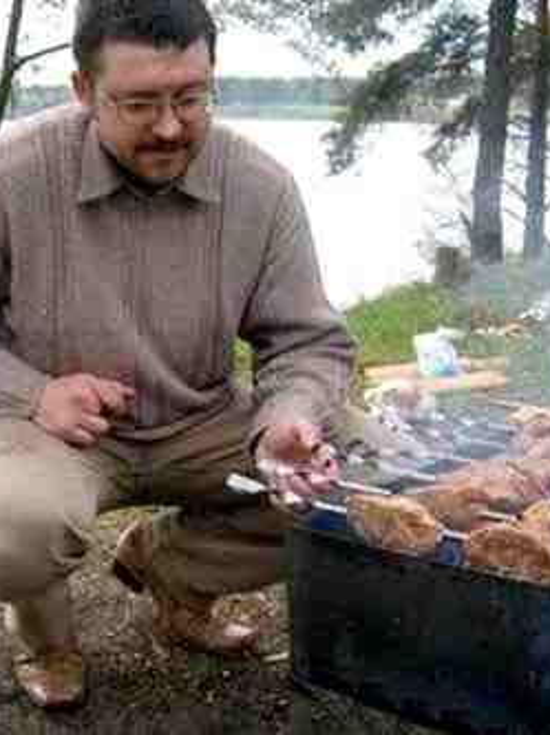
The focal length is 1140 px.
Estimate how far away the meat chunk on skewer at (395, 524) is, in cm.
212.9
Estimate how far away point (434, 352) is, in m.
6.43
